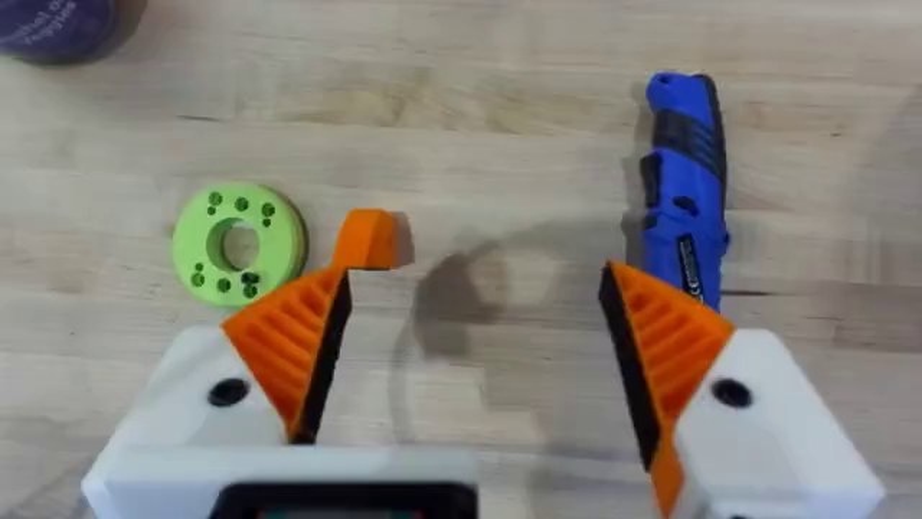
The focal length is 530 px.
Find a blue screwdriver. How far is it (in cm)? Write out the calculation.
Pixel: (685, 165)
Edges: (646, 192), (725, 190)
Size in pixels = √((725 - 646)² + (192 - 190)²) = 79 px
Physical size ≈ 4.8 cm
Depth = focal length × physical size / size in pixels = 530 × 4.8 / 79 = 32.2 cm
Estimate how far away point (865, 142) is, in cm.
36.9
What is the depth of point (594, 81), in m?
0.379
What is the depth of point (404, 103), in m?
0.385
